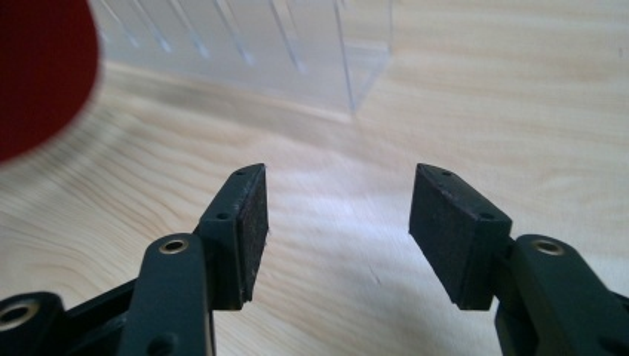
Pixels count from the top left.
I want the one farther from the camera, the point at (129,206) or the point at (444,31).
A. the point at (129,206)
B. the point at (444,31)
B
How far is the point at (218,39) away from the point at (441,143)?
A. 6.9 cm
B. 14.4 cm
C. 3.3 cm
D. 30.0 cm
B
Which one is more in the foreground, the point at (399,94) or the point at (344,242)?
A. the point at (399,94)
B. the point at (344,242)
B
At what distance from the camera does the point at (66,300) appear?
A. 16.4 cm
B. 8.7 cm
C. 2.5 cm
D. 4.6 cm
A
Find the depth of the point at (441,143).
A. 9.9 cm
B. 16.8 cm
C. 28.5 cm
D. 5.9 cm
B
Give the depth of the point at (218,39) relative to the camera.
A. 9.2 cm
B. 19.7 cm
B
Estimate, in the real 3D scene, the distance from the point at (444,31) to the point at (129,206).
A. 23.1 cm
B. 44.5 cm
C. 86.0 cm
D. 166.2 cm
A
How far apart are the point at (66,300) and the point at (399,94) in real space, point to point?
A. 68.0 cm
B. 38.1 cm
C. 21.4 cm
C
